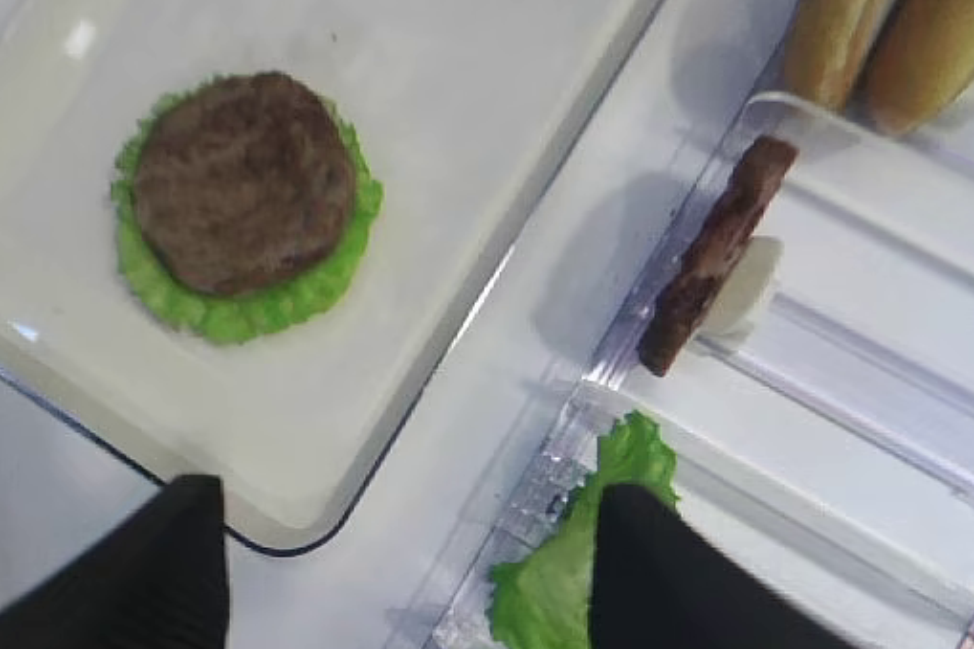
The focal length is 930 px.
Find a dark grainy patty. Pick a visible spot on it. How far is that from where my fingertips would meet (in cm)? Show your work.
Where the fingertips would meet: at (419, 526), depth ~ 12.2 cm
Dark grainy patty: at (245, 186), depth ~ 37.7 cm
Ahead = object depth - fingertip depth = 37.7 - 12.2 = 25.5 cm
Right of the fingertips ~ -7.1 cm
Down from the fingertips ~ -8.5 cm
Total distance = sqrt(ahead**2 + right**2 + down**2) = sqrt(25.5**2 + (-7.1)**2 + (-8.5)**2) = 27.8 cm
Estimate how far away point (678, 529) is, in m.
0.103
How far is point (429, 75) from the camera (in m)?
0.412
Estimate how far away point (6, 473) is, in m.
0.412
